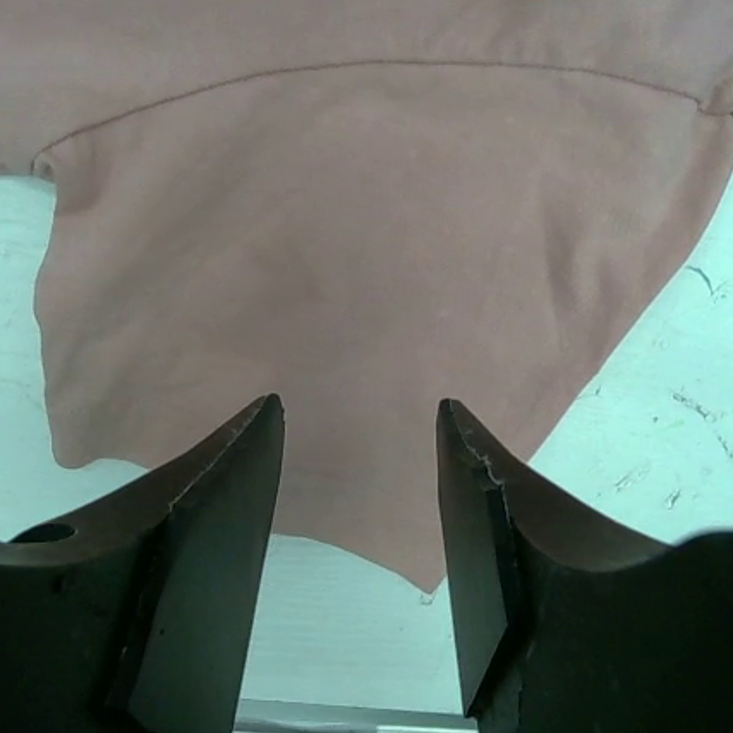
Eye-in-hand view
**Question:** How far must I translate sideways so my jaws align with the cloth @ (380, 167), in millimetres?
**Answer:** right: 4 millimetres

**Question:** Distance the end effector must still advance to come level with the cloth?
[a] 41 millimetres
[b] 410 millimetres
[c] 89 millimetres
[d] 191 millimetres
**Answer:** [c]

